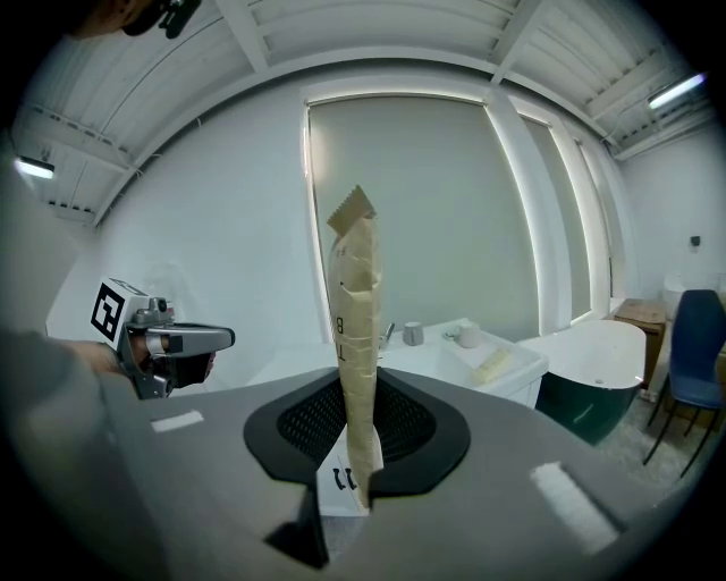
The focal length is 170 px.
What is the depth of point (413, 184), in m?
0.940
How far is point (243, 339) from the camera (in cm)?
82.4
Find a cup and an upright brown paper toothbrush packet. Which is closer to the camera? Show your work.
Cup: pixel (413, 333), depth ≈ 71.5 cm
Upright brown paper toothbrush packet: pixel (354, 340), depth ≈ 7.7 cm
Comparison: 7.7 < 71.5
Answer: upright brown paper toothbrush packet
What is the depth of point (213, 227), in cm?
80.7
